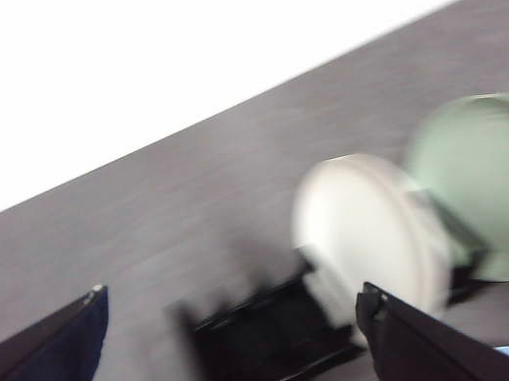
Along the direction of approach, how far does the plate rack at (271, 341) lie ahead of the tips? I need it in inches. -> 12.2 inches
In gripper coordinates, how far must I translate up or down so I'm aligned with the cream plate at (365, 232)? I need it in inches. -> 4.8 inches down
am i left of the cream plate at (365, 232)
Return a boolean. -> True
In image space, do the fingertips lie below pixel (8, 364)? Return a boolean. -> False
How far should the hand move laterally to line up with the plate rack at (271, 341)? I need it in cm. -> 4.2 centimeters right
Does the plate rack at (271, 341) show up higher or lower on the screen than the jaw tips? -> Lower
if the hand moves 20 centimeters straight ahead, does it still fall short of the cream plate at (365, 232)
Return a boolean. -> True
